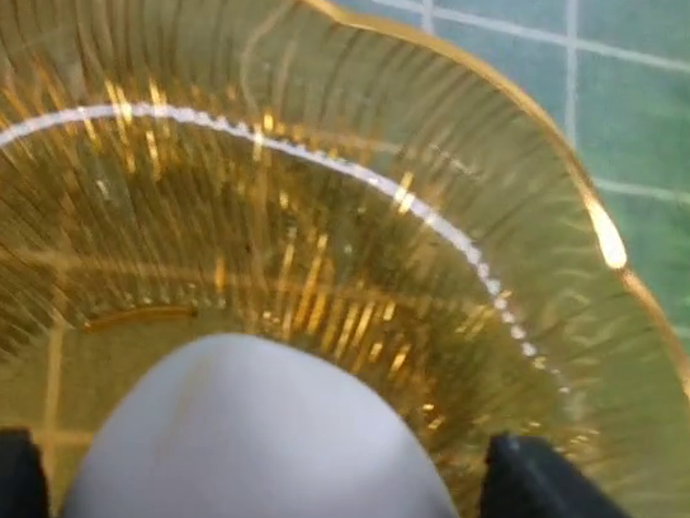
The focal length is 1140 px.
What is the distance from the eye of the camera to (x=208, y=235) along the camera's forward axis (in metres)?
0.27

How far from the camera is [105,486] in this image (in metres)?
0.11

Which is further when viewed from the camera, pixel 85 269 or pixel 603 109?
pixel 603 109

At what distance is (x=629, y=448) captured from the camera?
0.29 m

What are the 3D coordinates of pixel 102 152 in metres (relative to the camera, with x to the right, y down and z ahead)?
(-0.053, -0.023, 0.245)

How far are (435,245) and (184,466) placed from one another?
0.19 meters

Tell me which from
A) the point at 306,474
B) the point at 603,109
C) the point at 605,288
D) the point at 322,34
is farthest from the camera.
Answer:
the point at 603,109

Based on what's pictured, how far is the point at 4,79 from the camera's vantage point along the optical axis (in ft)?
0.73

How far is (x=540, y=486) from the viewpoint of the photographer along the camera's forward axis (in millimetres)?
103

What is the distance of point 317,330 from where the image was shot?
0.29 m

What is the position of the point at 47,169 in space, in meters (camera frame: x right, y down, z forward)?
(-0.063, -0.019, 0.240)

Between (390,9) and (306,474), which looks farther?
(390,9)

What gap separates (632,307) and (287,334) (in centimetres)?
8.4

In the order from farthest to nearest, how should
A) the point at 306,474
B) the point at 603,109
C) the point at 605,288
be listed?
1. the point at 603,109
2. the point at 605,288
3. the point at 306,474

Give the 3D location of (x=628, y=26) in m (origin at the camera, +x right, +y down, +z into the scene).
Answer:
(0.084, -0.069, 0.349)

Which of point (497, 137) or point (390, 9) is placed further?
point (390, 9)

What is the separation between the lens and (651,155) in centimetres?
34.7

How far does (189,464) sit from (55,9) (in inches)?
5.77

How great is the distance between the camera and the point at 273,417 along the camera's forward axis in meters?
0.10

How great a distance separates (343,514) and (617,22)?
0.28 m

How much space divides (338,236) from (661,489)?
100mm

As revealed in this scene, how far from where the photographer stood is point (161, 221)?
264 millimetres
